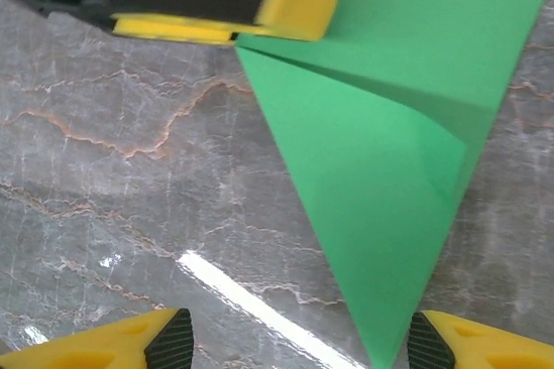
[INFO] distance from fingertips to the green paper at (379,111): 3.4 inches
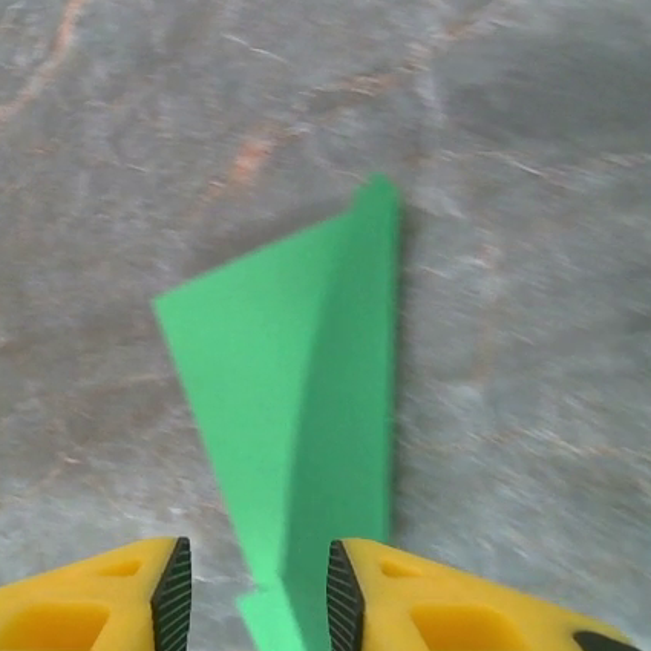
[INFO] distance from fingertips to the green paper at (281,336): 4.1 inches
